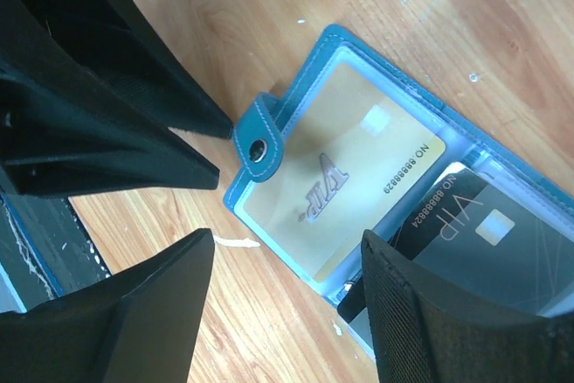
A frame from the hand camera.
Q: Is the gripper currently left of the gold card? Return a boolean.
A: true
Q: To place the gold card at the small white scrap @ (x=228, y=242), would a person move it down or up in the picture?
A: down
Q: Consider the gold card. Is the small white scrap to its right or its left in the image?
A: left
